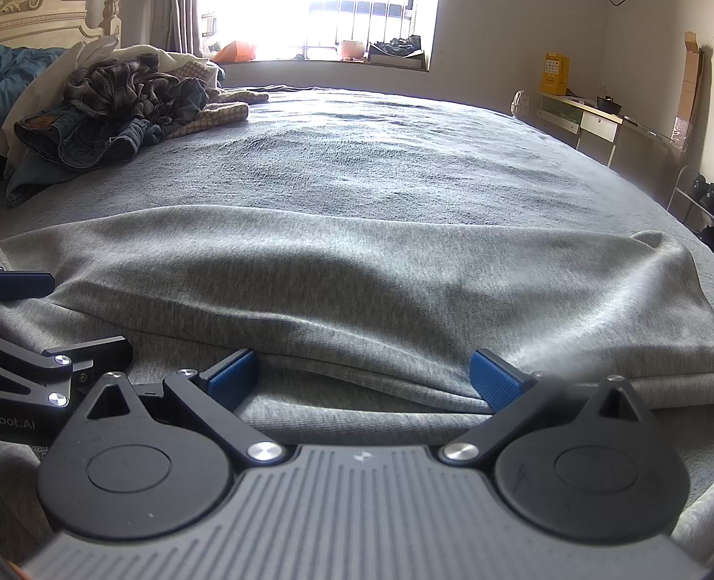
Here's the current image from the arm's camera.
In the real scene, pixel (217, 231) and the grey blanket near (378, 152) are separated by twenty-nine centimetres, point to point.
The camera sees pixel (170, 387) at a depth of eight centimetres.
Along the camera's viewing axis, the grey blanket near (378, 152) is forty-one centimetres out.
